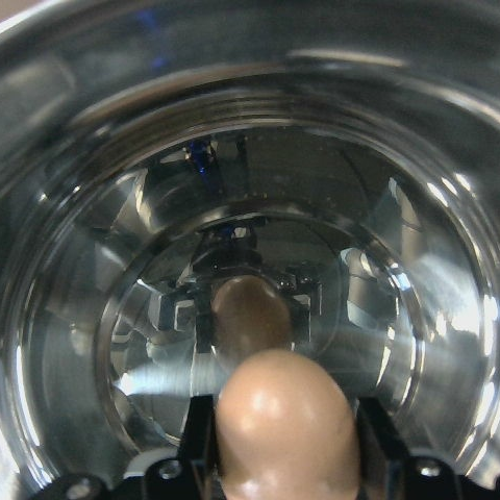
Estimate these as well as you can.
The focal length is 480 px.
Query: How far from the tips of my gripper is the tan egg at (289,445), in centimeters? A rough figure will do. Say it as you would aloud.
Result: three centimetres
